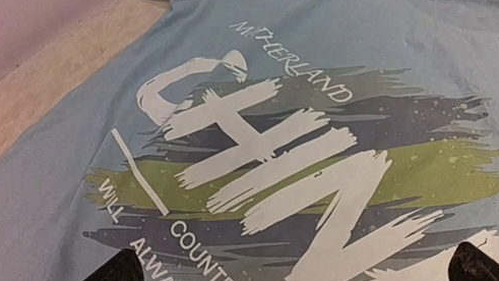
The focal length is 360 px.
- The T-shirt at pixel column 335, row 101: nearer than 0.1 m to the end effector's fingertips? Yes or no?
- no
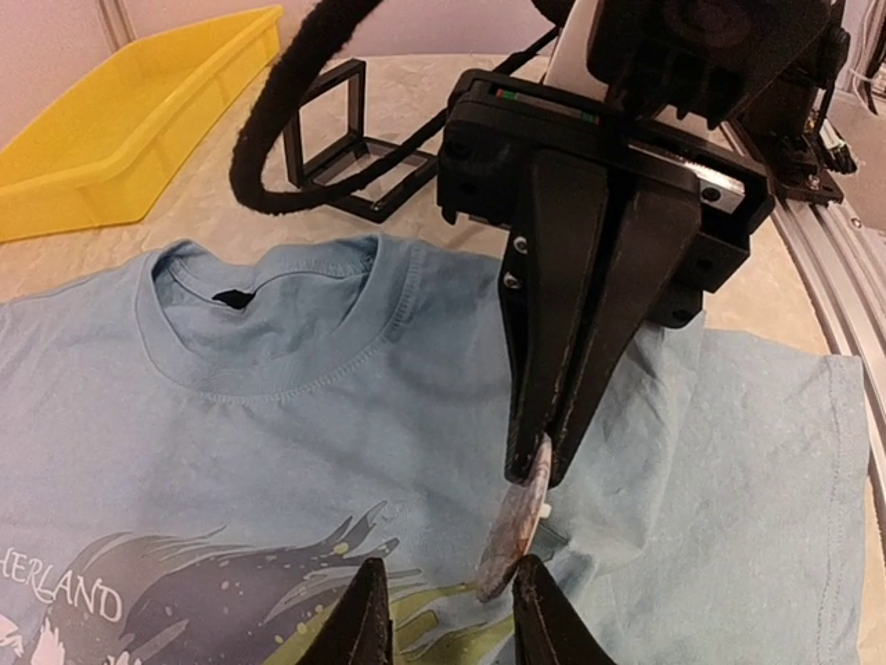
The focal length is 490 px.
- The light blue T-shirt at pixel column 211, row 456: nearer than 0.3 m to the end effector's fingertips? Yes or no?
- yes
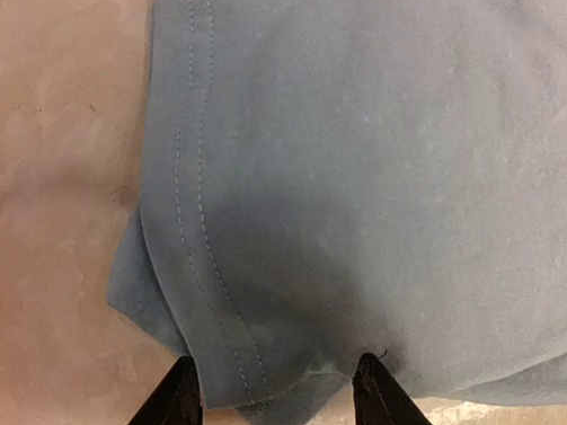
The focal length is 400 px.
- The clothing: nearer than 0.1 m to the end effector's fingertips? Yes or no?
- yes
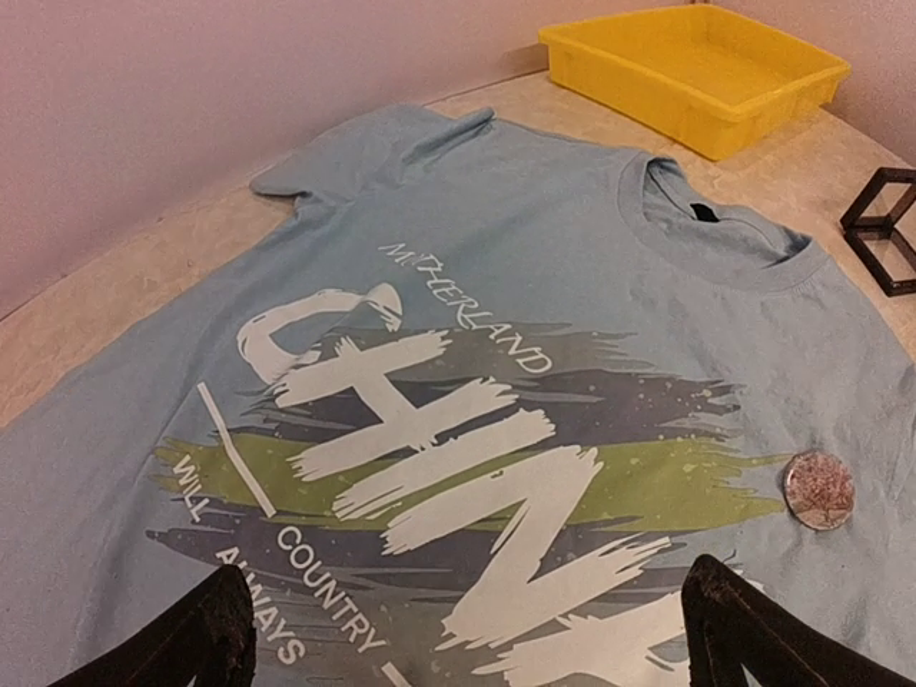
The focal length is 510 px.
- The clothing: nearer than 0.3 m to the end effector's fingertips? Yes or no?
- yes
